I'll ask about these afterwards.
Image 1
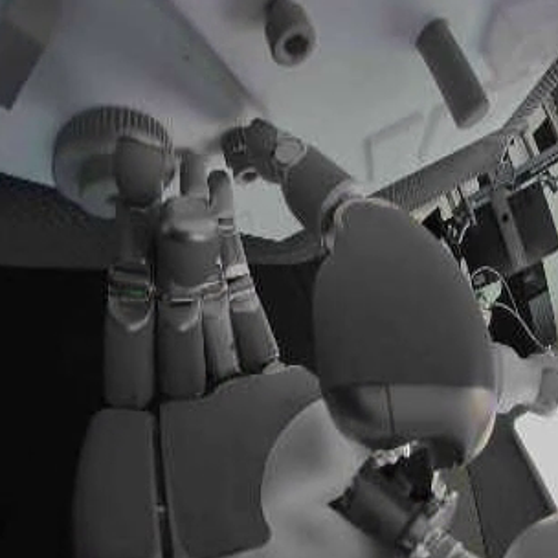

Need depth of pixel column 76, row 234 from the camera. About 6.2 inches.
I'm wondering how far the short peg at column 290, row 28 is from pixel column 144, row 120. Best guess: 2.9 inches.
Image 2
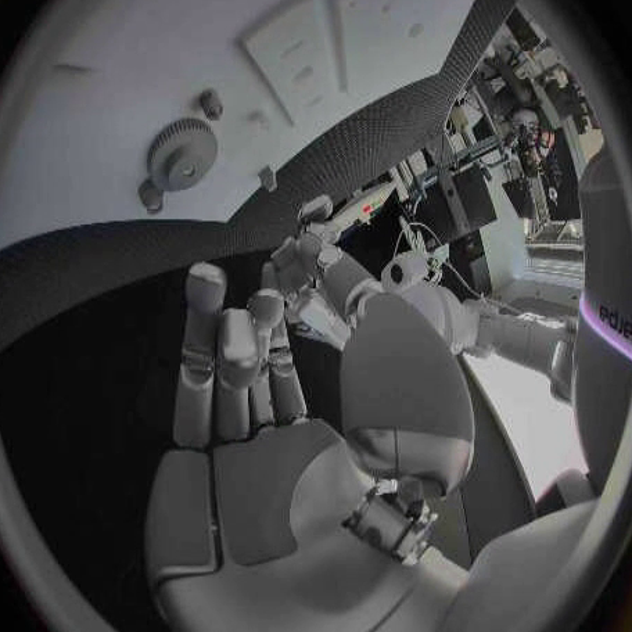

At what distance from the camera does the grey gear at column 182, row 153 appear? Maybe 3.8 inches.
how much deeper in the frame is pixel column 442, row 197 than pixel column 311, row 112 Close to 29.6 inches.
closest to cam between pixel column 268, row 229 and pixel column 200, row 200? Going with pixel column 200, row 200.
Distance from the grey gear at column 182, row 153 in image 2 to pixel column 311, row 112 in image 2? They're about 5.4 inches apart.
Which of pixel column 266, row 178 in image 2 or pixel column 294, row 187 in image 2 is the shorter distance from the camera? Pixel column 266, row 178 in image 2, by the look of it.
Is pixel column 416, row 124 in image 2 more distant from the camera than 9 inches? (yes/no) Yes
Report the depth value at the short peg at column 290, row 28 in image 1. Looks like 1.9 inches.
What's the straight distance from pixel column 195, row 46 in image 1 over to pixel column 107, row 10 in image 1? I get 1.3 inches.
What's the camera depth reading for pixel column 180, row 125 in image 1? The camera is 4.1 inches from pixel column 180, row 125 in image 1.
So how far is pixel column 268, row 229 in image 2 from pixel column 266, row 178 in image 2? Roughly 9.7 inches.
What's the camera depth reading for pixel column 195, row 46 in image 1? I'd say 2.7 inches.
